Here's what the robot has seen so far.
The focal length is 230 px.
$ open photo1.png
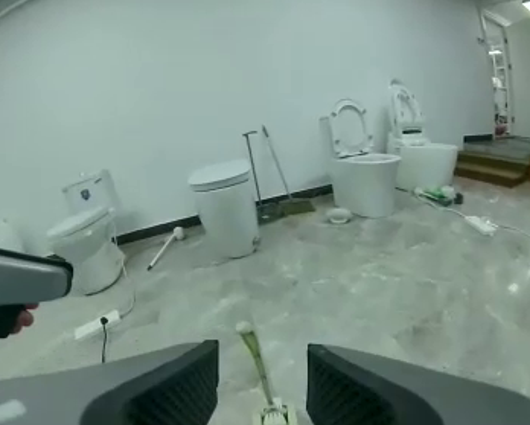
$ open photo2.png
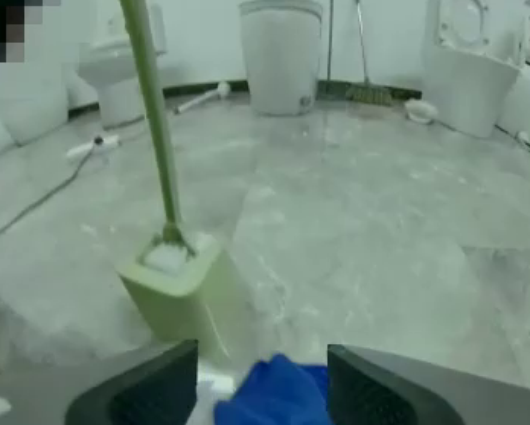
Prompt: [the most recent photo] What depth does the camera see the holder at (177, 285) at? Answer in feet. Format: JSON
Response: {"answer_ft": 0.6}

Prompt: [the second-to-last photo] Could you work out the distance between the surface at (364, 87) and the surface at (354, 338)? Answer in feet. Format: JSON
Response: {"answer_ft": 7.6}

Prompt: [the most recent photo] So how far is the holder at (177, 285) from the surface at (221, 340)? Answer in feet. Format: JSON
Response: {"answer_ft": 0.3}

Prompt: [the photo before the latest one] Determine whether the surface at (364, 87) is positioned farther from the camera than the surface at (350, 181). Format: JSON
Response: {"answer": true}

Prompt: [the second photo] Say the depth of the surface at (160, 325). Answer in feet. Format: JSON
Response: {"answer_ft": 0.7}

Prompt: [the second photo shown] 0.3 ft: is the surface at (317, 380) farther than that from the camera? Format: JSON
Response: {"answer": true}

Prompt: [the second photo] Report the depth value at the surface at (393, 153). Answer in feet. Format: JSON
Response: {"answer_ft": 2.2}

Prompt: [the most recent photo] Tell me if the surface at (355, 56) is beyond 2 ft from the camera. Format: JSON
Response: {"answer": true}

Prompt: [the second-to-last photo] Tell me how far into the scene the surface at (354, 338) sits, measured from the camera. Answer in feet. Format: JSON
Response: {"answer_ft": 1.7}

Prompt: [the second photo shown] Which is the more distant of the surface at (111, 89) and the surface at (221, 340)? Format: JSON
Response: {"answer": "surface at (111, 89)"}

